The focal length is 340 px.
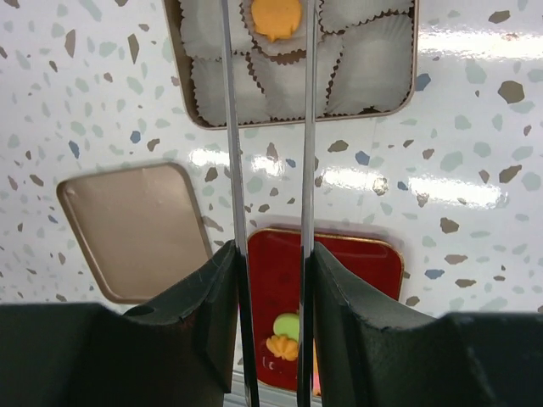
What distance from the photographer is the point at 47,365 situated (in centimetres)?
3.0

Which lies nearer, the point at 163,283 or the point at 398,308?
the point at 398,308

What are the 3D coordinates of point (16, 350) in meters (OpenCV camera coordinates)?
(-0.024, 0.013, 0.031)

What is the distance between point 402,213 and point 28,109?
0.438 m

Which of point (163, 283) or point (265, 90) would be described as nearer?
point (265, 90)

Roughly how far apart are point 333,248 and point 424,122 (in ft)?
0.503

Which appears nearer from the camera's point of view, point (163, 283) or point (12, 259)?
point (163, 283)

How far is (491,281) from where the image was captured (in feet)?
1.105

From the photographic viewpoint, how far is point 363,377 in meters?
0.062

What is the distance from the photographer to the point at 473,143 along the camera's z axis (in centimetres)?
29.1

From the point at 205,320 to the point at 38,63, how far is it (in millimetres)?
419

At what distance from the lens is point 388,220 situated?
0.338m

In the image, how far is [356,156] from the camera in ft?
1.050

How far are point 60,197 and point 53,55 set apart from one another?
0.167 m

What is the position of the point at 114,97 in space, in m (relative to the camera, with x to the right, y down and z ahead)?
(-0.175, -0.120, 0.355)

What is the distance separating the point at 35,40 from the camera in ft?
1.151

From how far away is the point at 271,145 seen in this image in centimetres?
33.6
